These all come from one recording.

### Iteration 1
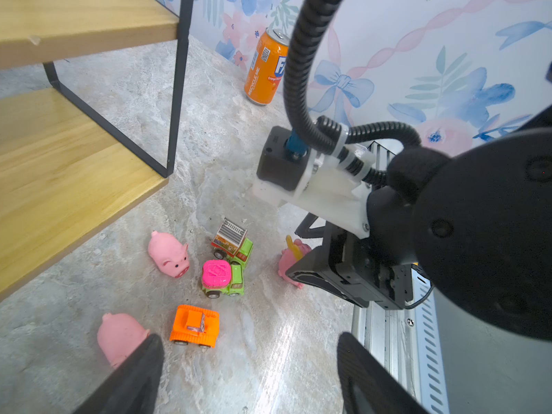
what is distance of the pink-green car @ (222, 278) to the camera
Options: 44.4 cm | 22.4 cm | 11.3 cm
22.4 cm

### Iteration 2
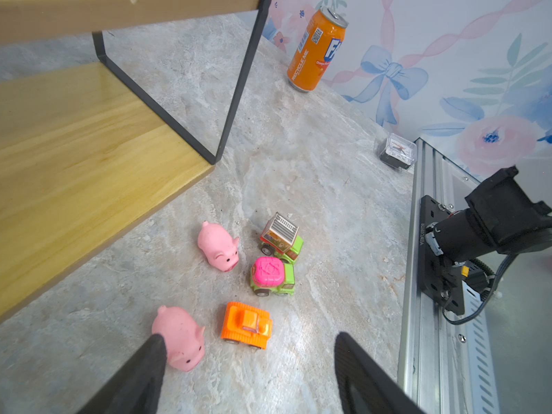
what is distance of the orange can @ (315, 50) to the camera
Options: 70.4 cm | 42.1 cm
42.1 cm
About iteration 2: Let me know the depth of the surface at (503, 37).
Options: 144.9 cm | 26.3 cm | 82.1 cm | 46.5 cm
46.5 cm
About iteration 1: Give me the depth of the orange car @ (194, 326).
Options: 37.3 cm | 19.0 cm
19.0 cm

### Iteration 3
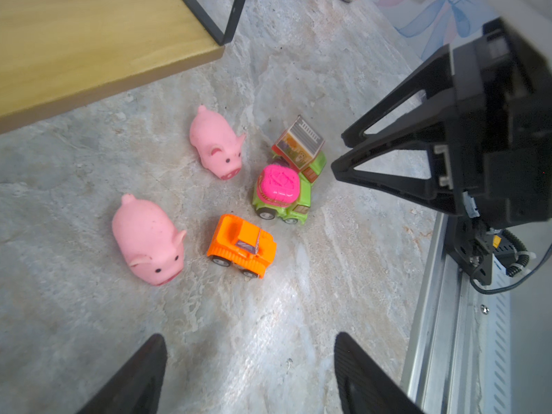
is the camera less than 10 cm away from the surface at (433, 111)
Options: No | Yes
No
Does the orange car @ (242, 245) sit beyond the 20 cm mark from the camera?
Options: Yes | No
No
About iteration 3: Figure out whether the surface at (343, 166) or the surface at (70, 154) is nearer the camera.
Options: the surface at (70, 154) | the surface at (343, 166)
the surface at (70, 154)
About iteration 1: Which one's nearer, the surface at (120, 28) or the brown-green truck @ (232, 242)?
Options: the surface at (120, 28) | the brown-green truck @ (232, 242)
the surface at (120, 28)
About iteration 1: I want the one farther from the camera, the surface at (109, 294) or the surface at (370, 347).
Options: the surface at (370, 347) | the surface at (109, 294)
the surface at (370, 347)
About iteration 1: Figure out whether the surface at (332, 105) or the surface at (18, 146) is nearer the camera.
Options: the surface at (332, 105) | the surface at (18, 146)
the surface at (18, 146)
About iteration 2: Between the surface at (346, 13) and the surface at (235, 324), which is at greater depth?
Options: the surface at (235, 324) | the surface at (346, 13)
the surface at (346, 13)
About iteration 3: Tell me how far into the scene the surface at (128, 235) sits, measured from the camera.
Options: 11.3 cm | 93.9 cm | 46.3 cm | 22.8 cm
11.3 cm
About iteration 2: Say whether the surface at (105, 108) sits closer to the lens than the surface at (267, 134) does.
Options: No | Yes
Yes
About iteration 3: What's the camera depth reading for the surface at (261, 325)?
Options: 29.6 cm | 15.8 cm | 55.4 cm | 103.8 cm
15.8 cm
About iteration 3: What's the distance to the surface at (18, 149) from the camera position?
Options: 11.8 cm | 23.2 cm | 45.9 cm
11.8 cm
